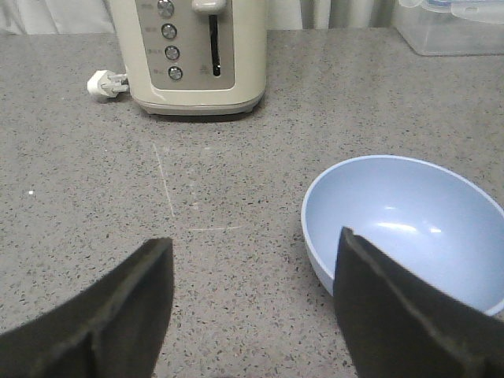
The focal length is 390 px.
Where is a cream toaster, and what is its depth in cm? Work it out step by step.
Position in the image: (194, 53)
Opposite edges: (123, 57), (265, 57)
Apparent size = 265 - 123 = 142 px
Real size ≈ 14.0 cm
Distance = focal length · real size / apparent size = 390 · 14.0 / 142 = 38.5 cm
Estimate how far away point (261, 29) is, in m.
0.367
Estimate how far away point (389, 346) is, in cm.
8.4
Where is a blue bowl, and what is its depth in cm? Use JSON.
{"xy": [426, 216], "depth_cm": 29.6}
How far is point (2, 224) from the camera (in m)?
0.319
